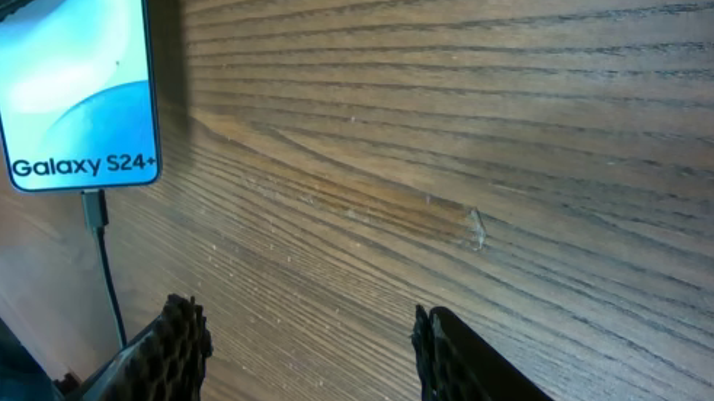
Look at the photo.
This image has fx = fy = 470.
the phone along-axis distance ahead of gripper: 16 cm
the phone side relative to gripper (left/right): Left
